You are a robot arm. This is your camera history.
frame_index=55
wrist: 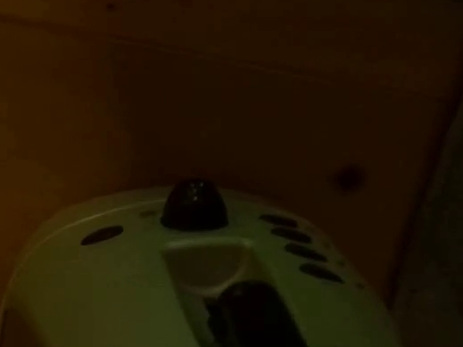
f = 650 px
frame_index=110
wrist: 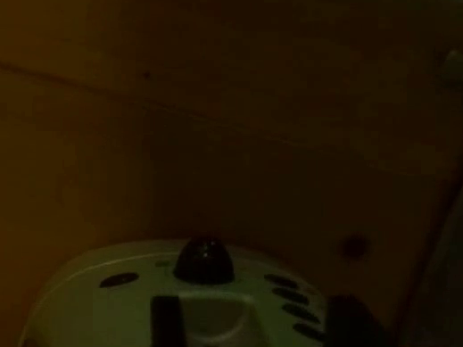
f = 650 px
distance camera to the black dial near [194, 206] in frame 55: 25 cm
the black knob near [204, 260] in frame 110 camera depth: 28 cm
